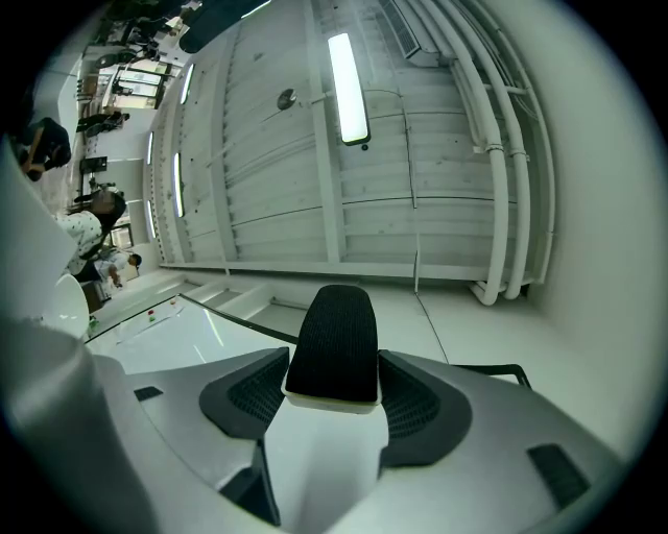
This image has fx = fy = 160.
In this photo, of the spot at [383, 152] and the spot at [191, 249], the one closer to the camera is the spot at [383, 152].
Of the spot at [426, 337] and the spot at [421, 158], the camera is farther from the spot at [421, 158].
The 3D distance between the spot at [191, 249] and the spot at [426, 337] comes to 165.5 in.
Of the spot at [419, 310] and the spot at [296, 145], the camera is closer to the spot at [419, 310].
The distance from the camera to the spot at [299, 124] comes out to 48.9 in.
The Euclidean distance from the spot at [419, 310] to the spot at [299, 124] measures 77.3 in.
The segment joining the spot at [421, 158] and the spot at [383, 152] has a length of 12.0 in.
